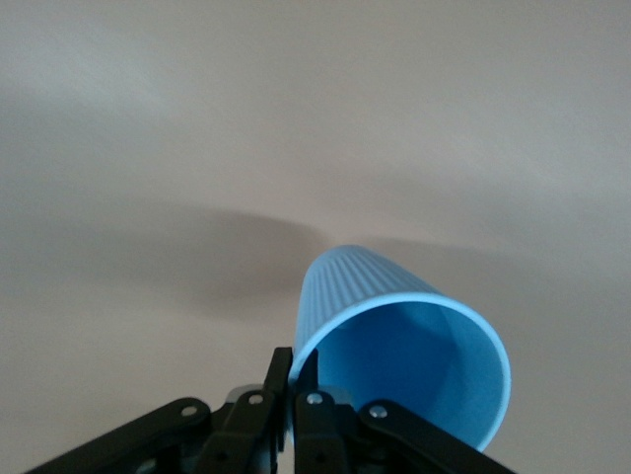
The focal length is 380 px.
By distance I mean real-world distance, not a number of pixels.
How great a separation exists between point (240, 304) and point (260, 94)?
15.5 cm

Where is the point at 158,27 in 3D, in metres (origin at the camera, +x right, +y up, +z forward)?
(-0.103, 0.137, 0.243)

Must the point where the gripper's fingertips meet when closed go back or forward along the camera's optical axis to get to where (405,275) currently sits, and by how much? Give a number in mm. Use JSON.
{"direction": "forward", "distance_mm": 23}

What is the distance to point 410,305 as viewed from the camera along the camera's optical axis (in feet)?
0.756

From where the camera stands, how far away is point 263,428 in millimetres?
101

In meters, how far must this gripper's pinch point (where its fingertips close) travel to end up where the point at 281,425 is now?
0.035

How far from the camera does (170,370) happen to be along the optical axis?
30.7 centimetres

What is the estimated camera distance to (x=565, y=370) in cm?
32.7

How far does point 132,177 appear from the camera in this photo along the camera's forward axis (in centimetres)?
26.7

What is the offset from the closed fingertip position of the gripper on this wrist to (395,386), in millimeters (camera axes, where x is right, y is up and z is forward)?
(50, -12, 32)

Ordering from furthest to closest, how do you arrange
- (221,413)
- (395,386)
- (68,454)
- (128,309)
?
1. (128,309)
2. (395,386)
3. (221,413)
4. (68,454)

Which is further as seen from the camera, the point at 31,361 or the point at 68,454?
the point at 31,361

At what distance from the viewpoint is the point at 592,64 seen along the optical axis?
0.866 ft

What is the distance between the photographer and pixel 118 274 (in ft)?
0.932

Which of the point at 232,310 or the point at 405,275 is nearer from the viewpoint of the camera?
the point at 405,275

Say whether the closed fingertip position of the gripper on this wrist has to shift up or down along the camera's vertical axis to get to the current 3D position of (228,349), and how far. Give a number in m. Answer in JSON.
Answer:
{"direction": "down", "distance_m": 0.024}

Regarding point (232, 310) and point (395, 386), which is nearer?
point (395, 386)

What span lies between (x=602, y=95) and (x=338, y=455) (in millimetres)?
310

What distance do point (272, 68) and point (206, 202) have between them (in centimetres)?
10.3

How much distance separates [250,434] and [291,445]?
0.803 ft

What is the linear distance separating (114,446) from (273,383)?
51 millimetres

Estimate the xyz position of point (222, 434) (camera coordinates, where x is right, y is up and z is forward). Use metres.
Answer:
(-0.024, -0.048, 0.093)

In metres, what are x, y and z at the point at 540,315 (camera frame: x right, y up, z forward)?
(0.183, -0.061, 0.313)

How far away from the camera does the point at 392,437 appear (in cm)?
9.9

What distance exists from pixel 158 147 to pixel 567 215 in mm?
307

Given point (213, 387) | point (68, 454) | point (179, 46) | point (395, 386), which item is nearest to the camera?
point (68, 454)

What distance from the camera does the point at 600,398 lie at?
0.336m
